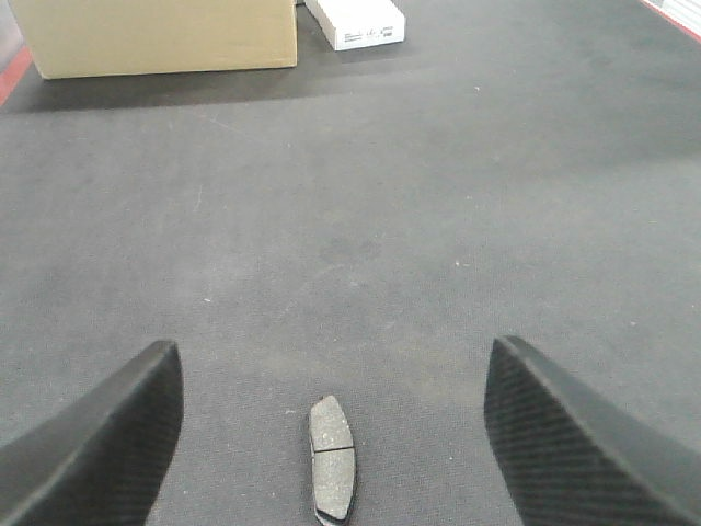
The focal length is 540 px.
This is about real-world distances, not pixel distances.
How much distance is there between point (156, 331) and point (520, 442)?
1.610 ft

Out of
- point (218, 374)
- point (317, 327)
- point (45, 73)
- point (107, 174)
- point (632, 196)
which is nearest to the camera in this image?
point (218, 374)

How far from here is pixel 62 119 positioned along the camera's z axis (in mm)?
854

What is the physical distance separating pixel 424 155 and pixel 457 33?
0.43 meters

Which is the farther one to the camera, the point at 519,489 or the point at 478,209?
the point at 478,209

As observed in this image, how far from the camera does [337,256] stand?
2.009 feet

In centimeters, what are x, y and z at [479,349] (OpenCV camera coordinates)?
(13.5, 10.5, 51.5)

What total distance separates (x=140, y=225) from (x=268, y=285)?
0.642 ft

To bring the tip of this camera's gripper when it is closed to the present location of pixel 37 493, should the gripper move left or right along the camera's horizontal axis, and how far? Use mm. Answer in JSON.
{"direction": "left", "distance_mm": 36}

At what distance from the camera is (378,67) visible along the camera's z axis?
3.169 feet

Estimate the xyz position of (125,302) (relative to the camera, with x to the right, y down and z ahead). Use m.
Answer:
(-0.222, 0.068, 0.571)

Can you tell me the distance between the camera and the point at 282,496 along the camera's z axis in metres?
0.42

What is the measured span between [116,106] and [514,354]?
899 mm

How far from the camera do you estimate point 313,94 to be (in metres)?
0.90

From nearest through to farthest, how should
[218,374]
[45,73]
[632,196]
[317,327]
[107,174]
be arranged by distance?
[218,374]
[317,327]
[632,196]
[107,174]
[45,73]

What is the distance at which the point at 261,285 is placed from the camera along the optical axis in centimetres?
58.4

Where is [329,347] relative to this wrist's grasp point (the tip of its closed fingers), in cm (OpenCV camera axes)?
(-0.8, 7.5, 40.0)

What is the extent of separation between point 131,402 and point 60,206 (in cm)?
68.2

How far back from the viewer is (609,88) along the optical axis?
881 millimetres

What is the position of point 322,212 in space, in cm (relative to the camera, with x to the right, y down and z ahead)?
(-1.8, -3.3, 67.2)

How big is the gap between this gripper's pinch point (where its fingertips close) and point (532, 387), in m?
0.04

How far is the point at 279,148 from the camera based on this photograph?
0.78 metres

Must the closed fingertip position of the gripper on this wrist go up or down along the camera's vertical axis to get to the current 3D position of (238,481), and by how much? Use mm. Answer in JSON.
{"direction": "down", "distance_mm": 162}

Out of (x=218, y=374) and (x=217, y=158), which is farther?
(x=217, y=158)

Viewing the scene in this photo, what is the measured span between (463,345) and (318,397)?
0.485 ft

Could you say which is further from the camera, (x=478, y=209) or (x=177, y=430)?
(x=478, y=209)

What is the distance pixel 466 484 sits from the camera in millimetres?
423
